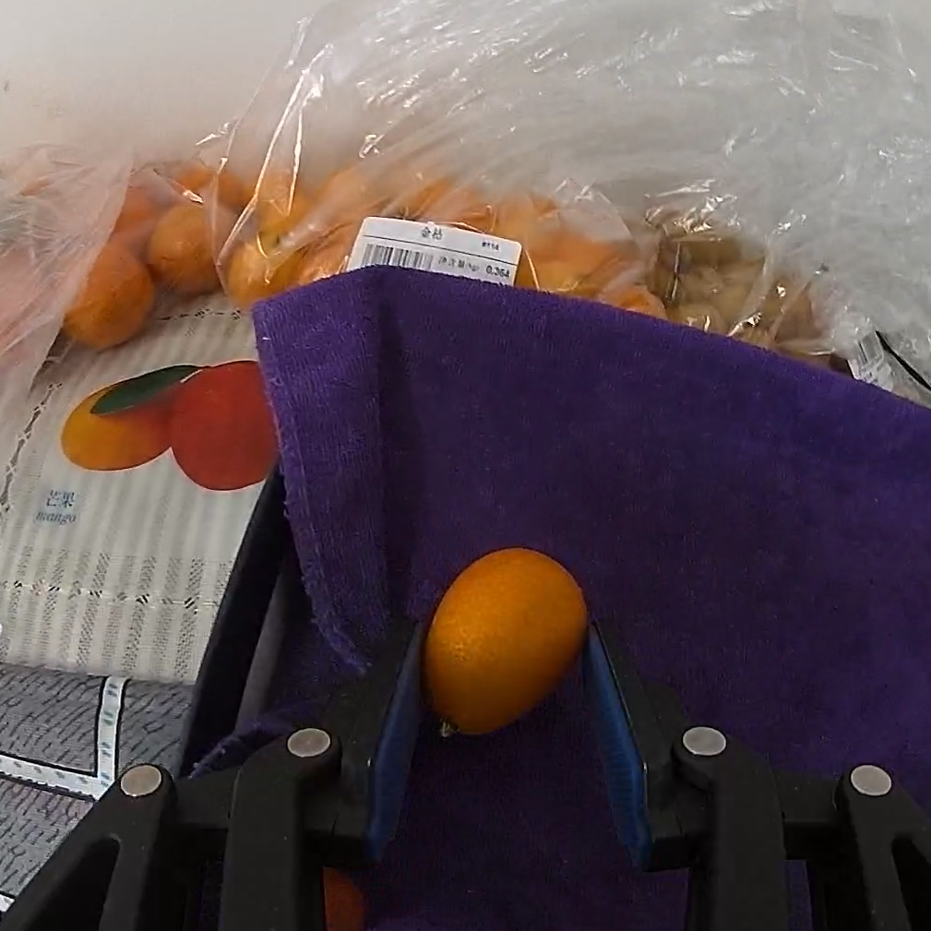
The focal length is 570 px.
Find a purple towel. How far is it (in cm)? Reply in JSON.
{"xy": [698, 478], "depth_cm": 17.1}
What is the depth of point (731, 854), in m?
0.05
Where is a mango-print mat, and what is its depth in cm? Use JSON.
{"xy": [145, 441], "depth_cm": 15.5}
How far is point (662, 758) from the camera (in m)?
0.07
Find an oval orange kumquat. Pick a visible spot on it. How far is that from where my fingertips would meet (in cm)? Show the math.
Where the fingertips would meet: at (503, 638), depth ≈ 13.1 cm
Oval orange kumquat: at (505, 650), depth ≈ 10.4 cm
Ahead = object depth - fingertip depth = 10.4 - 13.1 = -2.7 cm
Right of the fingertips ≈ 0.0 cm
Down from the fingertips ≈ -0.5 cm
Total distance = √(ahead² + right² + down²) = √((-2.7)² + 0.0² + (-0.5)²) = 2.7 cm
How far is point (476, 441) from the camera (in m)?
0.16
